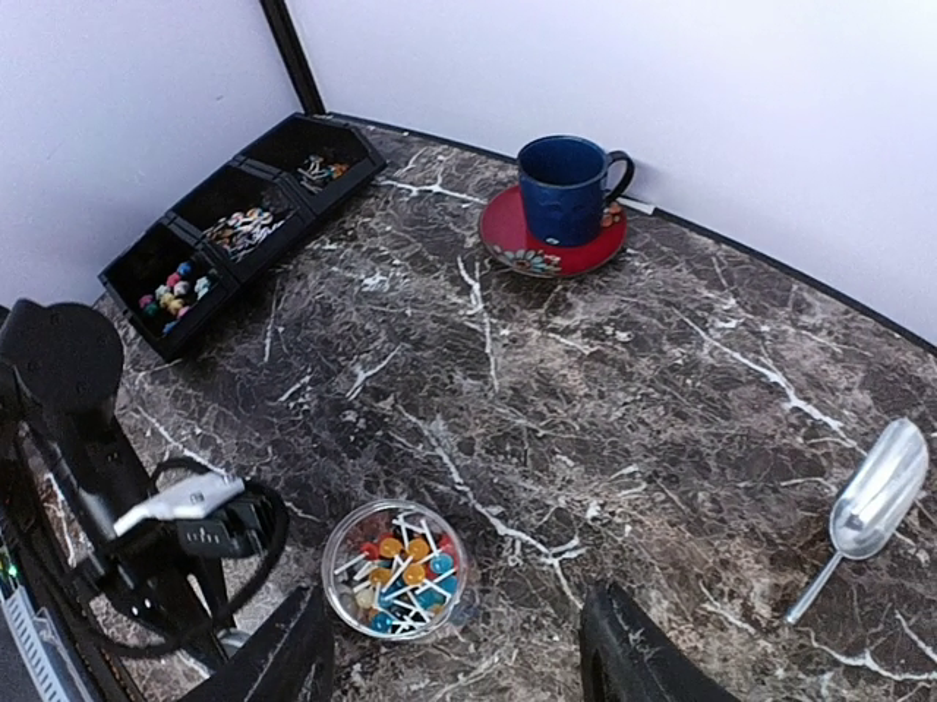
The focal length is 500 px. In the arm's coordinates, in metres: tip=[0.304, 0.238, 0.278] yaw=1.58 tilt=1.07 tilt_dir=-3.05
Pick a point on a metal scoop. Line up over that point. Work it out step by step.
Metal scoop: pixel (880, 493)
Where the gripper would land: (515, 645)
Offset right in the picture ≈ 0.283 m
Offset up in the picture ≈ 0.057 m
Picture right, in the arm's axes = (cos(yaw), sin(yaw)) = (cos(1.58), sin(1.58)) = (-0.009, 1.000)
Picture up, in the arm's axes = (-sin(yaw), cos(yaw)) = (-1.000, -0.009)
Move = offset right × picture right + offset up × picture up = 0.283 × (-0.009, 1.000) + 0.057 × (-1.000, -0.009) = (-0.060, 0.282) m
Target = tip + move = (0.304, 0.238) + (-0.060, 0.282) = (0.244, 0.520) m
Length of the move = √((-0.060)² + 0.282²) = 0.288 m
Lined up before the move (within 0.02 m)? 0.288 ≥ 0.02, so no
